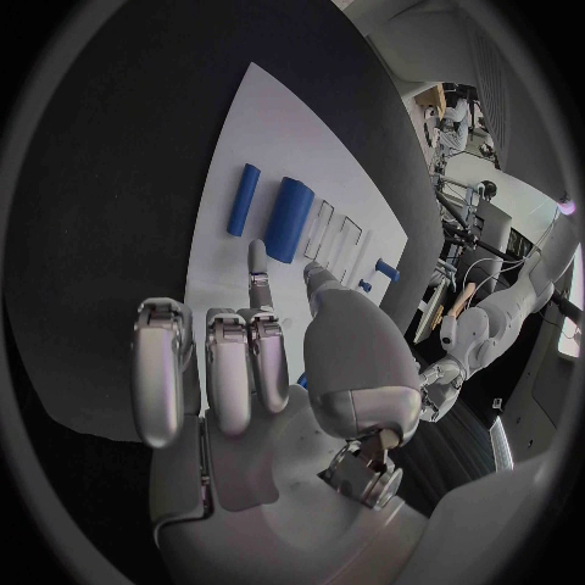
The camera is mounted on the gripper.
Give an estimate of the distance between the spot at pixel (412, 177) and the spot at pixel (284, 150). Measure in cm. Roughly 29.2 centimeters.
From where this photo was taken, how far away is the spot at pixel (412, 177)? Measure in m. The depth is 0.247 meters.
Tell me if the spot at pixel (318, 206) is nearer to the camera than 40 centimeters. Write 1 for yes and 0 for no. 1
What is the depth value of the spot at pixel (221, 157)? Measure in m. The spot at pixel (221, 157) sits about 0.114 meters away.
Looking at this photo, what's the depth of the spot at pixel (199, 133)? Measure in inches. About 3.9 inches.
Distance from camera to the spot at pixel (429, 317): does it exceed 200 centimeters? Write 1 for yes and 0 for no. 0
